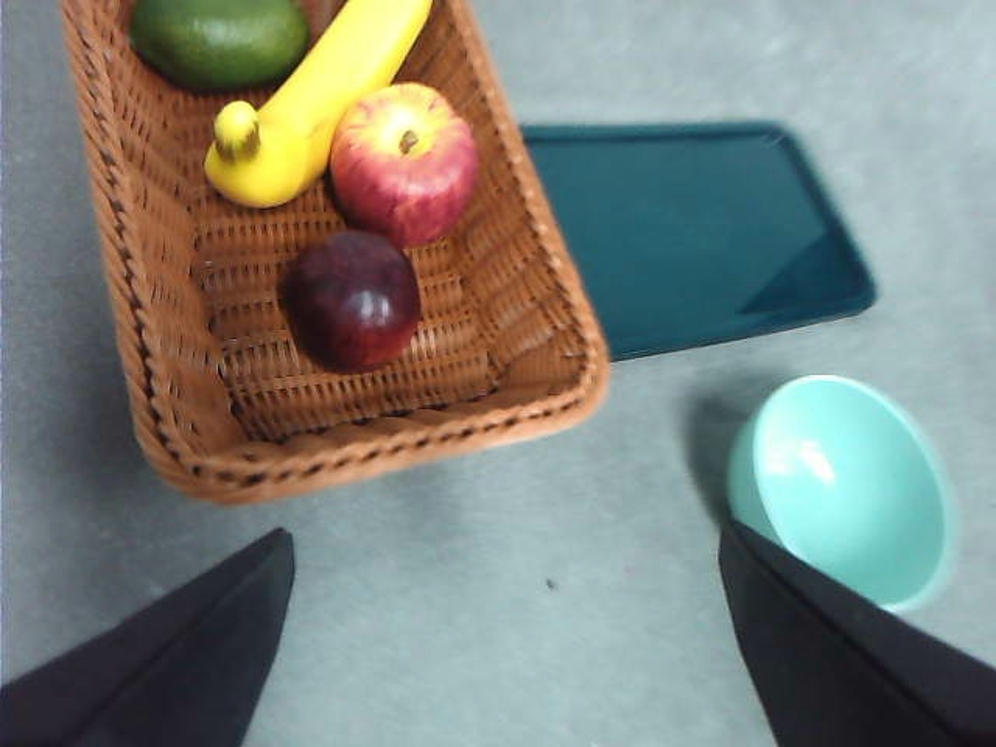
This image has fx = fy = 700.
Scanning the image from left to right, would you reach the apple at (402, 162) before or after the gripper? Before
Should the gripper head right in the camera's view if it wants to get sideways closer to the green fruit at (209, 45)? No
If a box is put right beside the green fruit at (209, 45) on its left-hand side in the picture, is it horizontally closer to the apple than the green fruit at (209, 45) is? No
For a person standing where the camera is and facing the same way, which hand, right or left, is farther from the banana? Right
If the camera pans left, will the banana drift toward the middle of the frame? Yes
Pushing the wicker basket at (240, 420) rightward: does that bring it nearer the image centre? Yes
